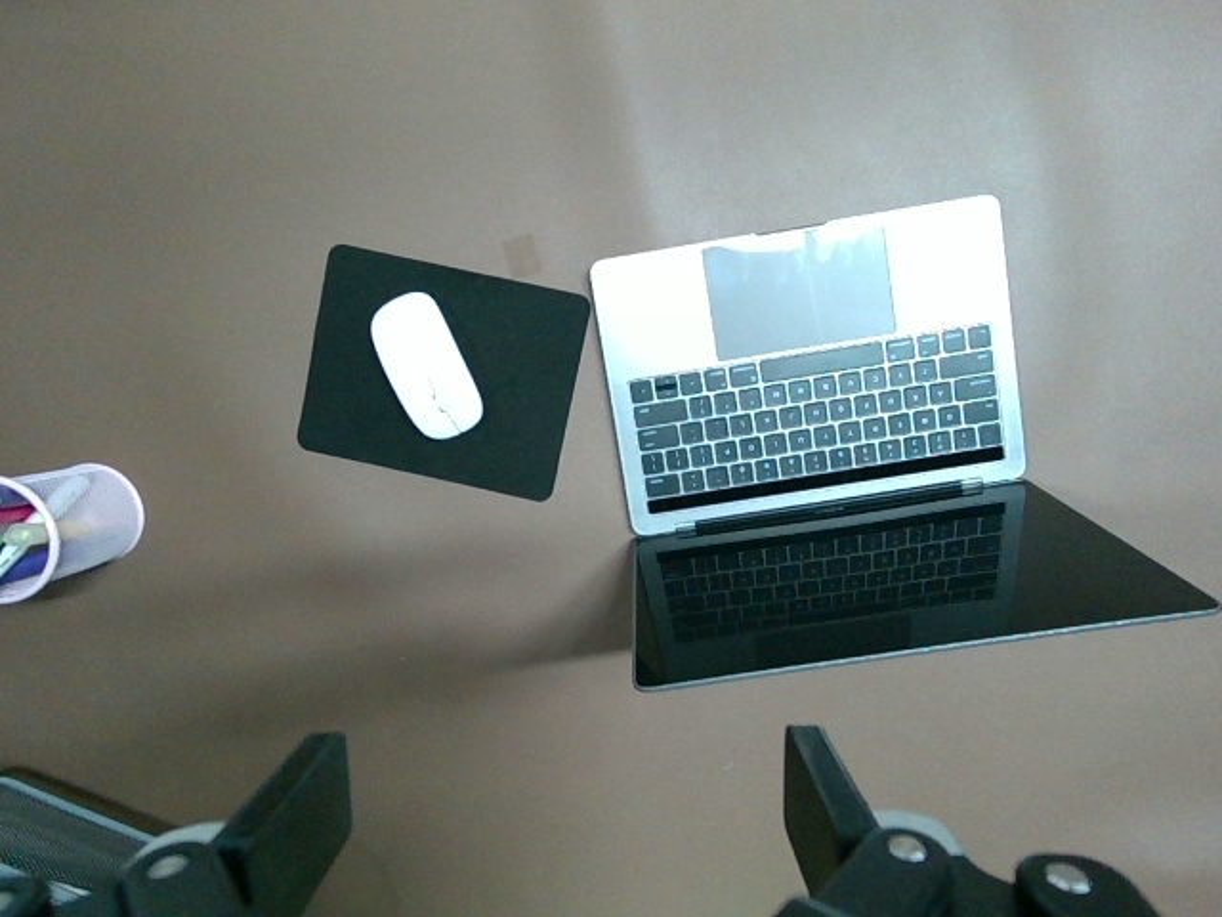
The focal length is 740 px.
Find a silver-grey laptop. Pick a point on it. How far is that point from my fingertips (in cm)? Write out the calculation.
Where the fingertips would meet: pixel (570, 746), depth ≈ 16.4 cm
Silver-grey laptop: pixel (816, 367), depth ≈ 55.3 cm
Forward = object depth − fingertip depth = 55.3 − 16.4 = 38.9 cm
Right of the fingertips ≈ 15.9 cm
Down from the fingertips ≈ -13.6 cm
Total distance = √(forward² + right² + down²) = √(38.9² + 15.9² + (-13.6)²) = 44.2 cm
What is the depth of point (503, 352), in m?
0.57
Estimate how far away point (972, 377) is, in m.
0.55
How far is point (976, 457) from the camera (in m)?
0.56
